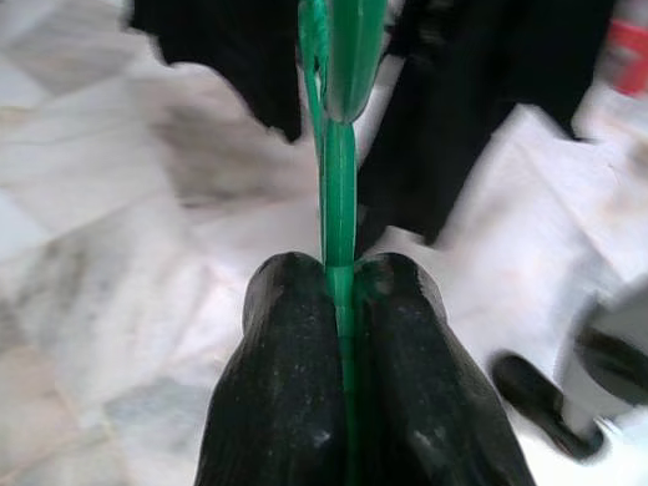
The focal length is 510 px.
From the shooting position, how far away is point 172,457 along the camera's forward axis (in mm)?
729

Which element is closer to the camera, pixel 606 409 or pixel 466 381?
pixel 466 381

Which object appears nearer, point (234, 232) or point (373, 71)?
point (373, 71)

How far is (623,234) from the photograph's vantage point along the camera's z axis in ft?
2.979

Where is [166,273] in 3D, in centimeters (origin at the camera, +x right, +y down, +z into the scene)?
(-26.7, 5.3, 84.0)

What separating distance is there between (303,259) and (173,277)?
2.612 ft

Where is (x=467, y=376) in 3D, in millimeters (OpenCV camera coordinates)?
(18, 17, 62)

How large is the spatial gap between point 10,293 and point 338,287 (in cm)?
91.6

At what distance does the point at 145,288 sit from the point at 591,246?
771 millimetres

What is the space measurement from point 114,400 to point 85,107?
1.834ft

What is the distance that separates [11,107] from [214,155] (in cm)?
41.9

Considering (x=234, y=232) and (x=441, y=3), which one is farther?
(x=234, y=232)

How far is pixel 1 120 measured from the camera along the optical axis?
93.8 cm

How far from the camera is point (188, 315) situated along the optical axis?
81.5 cm

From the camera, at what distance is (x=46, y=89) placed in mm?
966

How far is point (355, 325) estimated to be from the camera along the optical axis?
3.11 inches

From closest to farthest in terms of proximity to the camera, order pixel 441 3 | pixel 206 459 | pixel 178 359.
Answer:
1. pixel 206 459
2. pixel 441 3
3. pixel 178 359

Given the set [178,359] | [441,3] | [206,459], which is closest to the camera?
[206,459]

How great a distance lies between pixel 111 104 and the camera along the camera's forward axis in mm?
959

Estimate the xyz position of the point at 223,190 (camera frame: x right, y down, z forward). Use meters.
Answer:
(-0.181, -0.094, 0.900)

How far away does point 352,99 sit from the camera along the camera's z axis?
0.075 meters

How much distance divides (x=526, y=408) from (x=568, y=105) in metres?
0.498

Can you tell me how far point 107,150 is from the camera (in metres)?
0.921
